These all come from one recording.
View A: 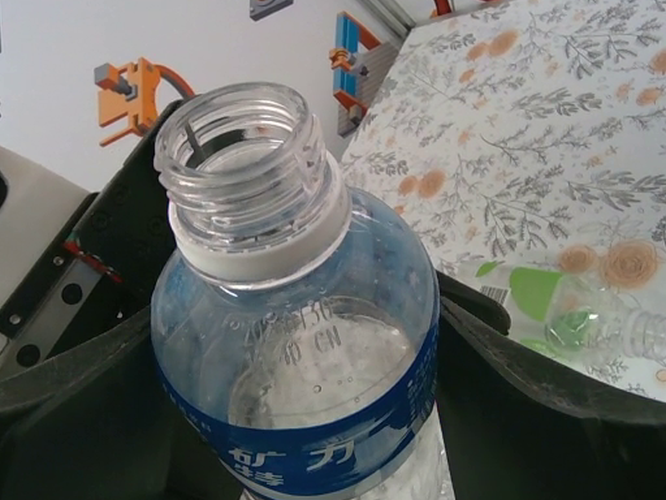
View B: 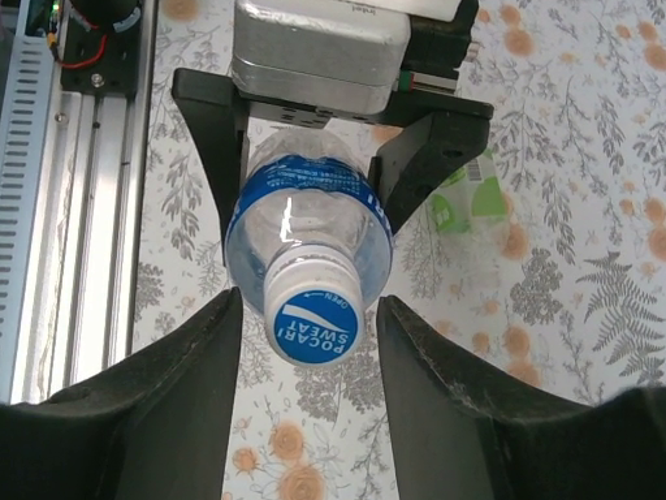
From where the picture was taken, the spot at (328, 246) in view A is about 9.7 cm away.
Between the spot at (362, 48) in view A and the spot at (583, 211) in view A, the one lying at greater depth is the spot at (362, 48) in view A.
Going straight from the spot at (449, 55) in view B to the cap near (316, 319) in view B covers 7.8 cm.
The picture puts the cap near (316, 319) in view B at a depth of 14.5 cm.
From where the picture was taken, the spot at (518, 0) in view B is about 65.3 cm away.
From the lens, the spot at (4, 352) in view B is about 41.7 cm away.
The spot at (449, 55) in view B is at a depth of 12.9 cm.
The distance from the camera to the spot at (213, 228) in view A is 9.1 cm.
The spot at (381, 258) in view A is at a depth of 10.9 cm.
